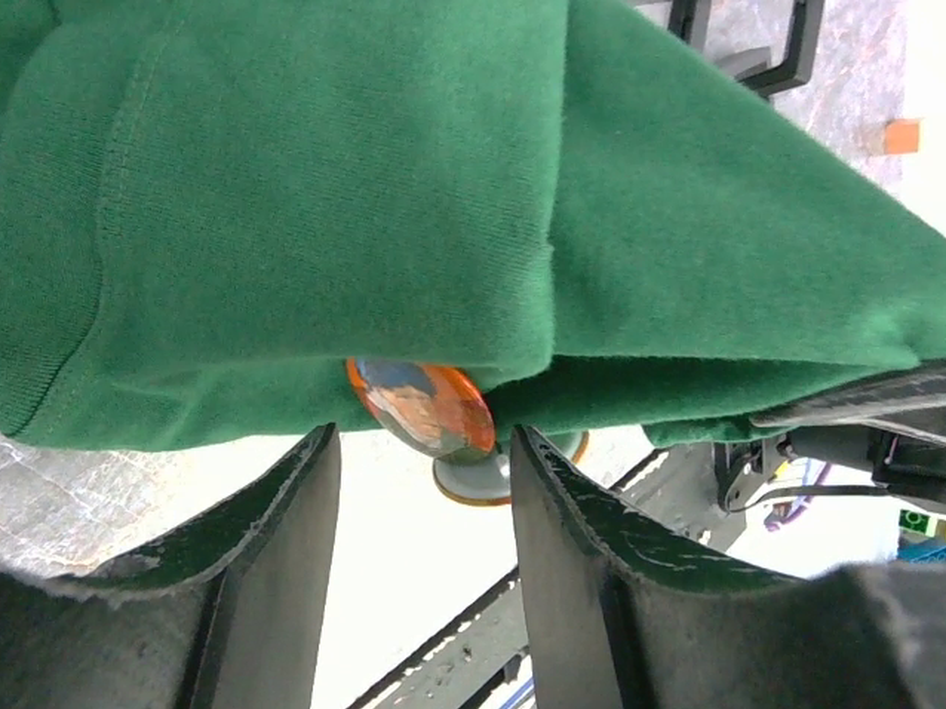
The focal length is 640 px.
How big is the gap between the gripper tips and the green garment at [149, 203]?
A: 4.3 inches B: 3.0 inches
B
